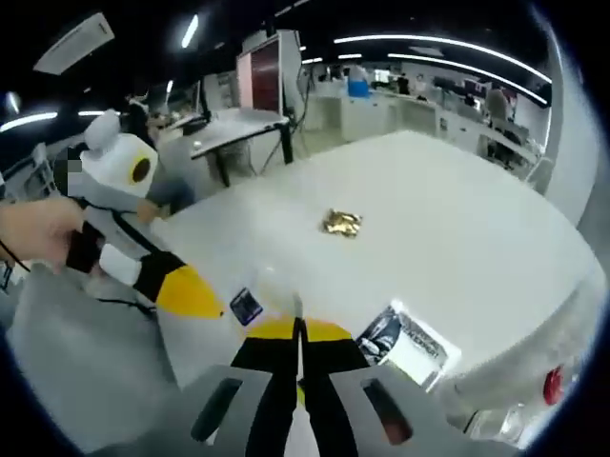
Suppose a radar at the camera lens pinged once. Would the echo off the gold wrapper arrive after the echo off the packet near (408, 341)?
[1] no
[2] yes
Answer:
2
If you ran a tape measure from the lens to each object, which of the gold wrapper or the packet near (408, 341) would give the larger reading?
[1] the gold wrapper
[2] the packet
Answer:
1
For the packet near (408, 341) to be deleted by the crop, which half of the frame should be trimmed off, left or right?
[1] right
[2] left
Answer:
1
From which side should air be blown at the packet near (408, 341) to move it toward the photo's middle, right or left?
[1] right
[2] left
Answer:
1
